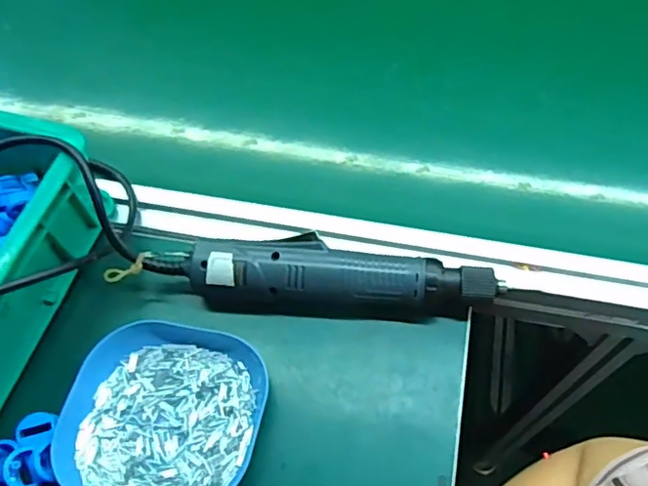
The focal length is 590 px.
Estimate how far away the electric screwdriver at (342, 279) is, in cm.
44.5
